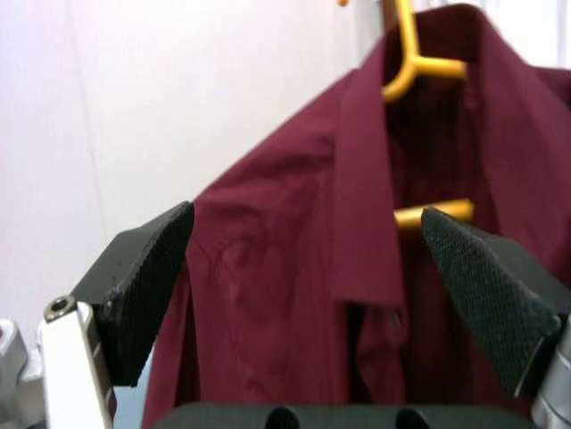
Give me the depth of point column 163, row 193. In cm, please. 64.5
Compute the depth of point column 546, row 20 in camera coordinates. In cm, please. 61.5
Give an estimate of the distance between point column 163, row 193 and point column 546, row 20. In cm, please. 87.2
